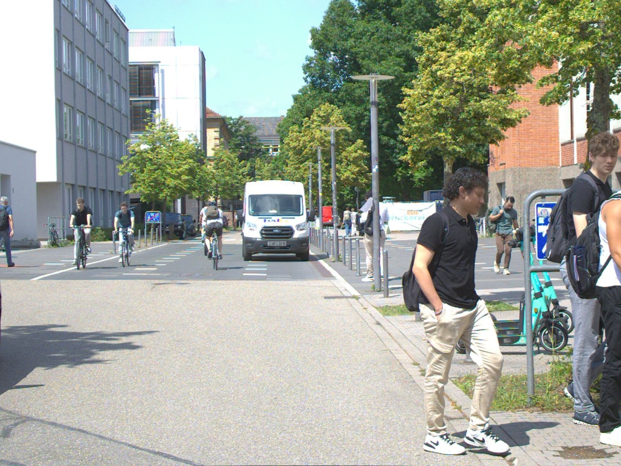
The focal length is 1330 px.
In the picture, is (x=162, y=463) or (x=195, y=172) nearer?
(x=162, y=463)

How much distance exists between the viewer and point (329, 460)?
8137mm

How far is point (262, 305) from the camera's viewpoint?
20.8 m

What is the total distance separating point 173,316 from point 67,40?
2082 inches

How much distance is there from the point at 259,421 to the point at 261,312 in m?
10.0

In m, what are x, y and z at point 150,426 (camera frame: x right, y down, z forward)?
(-1.13, 1.35, 9.33)

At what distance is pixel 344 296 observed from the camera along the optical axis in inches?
906

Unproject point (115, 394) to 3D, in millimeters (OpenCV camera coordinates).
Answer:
(-1618, 1328, 11024)

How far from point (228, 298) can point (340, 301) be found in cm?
203

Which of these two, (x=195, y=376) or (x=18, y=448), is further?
(x=195, y=376)

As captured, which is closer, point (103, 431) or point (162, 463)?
point (162, 463)

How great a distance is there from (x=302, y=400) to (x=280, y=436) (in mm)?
1673

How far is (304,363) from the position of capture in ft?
43.4

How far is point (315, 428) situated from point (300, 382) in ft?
8.01

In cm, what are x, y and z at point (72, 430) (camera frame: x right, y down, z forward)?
(-165, 137, 924)

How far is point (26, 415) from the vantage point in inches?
391

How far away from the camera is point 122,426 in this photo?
9.32 meters

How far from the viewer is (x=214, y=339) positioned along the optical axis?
1530cm

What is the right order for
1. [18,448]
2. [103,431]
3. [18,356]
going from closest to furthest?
[18,448], [103,431], [18,356]

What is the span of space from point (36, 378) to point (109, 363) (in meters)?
1.27

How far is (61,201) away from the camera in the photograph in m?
69.8

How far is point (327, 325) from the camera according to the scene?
17387 millimetres

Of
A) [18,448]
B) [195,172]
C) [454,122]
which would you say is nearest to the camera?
[18,448]
